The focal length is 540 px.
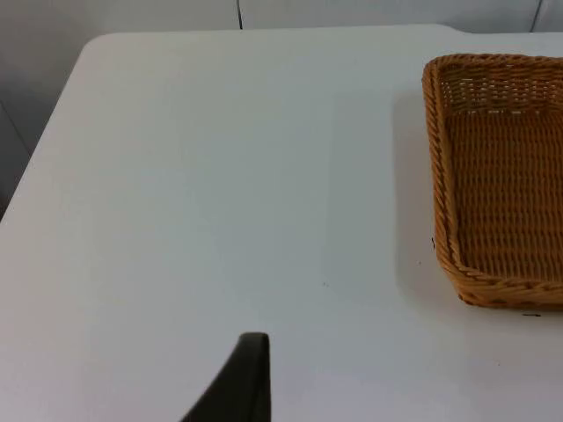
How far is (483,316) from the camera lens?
0.444 m

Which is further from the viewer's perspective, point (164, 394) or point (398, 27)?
point (398, 27)

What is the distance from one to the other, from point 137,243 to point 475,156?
344 millimetres

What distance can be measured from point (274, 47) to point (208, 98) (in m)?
0.134

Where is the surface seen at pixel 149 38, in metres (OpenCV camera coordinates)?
(-0.185, -0.250, 0.742)

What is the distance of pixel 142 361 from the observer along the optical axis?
0.428 meters

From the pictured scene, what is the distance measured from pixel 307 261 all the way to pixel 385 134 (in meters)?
0.194

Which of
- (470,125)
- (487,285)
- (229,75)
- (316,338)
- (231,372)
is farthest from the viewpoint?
(229,75)

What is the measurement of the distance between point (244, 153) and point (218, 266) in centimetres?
15.1

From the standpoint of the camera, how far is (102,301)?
465mm

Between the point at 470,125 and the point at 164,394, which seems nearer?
the point at 164,394

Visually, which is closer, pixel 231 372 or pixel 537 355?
pixel 231 372

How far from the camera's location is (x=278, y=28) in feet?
2.453

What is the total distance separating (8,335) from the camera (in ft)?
1.470

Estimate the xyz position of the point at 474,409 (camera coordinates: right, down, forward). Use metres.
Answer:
(0.138, 0.137, 0.395)

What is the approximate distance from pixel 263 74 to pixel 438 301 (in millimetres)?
371

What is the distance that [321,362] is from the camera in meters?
0.422

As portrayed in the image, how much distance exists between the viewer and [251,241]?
0.503m

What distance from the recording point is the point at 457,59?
0.567 m

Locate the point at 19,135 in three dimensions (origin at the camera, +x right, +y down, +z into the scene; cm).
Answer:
(-43.6, -14.0, 89.7)

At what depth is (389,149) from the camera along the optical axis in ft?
1.898

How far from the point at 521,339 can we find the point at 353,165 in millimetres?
233

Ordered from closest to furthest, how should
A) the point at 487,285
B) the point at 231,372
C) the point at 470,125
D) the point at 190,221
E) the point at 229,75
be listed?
the point at 231,372
the point at 487,285
the point at 190,221
the point at 470,125
the point at 229,75
